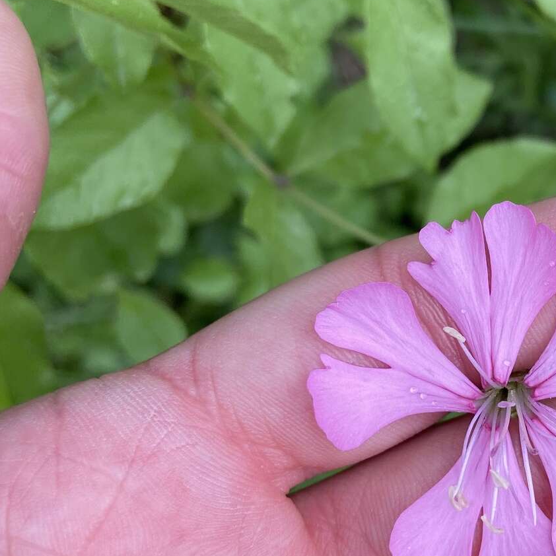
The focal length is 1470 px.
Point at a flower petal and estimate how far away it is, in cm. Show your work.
Position in the image: (520, 277)
Endpoints: (504, 382), (525, 205)
Size in pixels = sqrt((525 - 504)^2 + (382 - 205)^2) = 178 px
True size: about 2.1 cm
Distance = focal length * true size / size in pixels = 1470 * 2.1 / 178 = 17.3 cm
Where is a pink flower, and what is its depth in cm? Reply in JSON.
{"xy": [520, 405], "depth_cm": 17.9}
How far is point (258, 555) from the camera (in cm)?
16.7
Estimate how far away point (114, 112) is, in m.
0.17
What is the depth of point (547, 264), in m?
0.17
